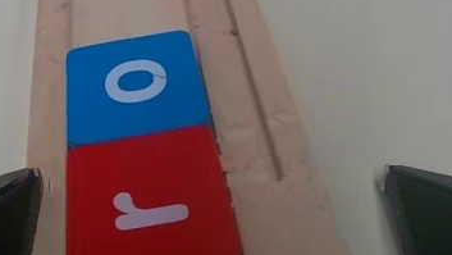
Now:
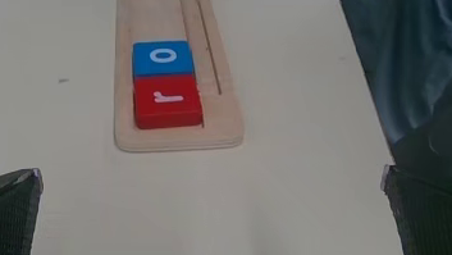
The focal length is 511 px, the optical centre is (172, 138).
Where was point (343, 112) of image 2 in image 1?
out of view
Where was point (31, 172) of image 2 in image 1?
on the gripper
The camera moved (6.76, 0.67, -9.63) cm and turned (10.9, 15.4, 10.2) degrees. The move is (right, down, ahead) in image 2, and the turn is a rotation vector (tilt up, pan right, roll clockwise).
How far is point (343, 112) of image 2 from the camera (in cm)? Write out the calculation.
In image 1: out of view, so can't triangulate
Estimated depth ≈ 25.4 cm
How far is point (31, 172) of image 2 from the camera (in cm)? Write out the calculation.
In image 1: it moves with the camera, so can't triangulate
Estimated depth ≈ 9.9 cm
